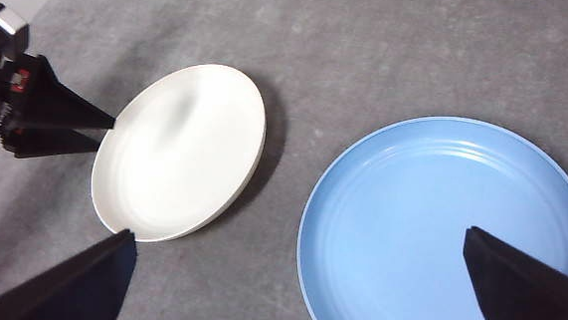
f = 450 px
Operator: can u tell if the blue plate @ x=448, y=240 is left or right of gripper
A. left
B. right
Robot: B. right
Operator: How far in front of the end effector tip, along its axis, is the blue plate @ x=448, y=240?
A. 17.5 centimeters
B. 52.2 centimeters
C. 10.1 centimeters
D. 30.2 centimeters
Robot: A. 17.5 centimeters
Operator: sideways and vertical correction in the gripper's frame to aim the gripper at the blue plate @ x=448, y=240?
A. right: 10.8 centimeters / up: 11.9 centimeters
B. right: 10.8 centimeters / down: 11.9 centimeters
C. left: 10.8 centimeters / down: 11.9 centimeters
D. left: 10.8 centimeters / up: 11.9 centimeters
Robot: B. right: 10.8 centimeters / down: 11.9 centimeters
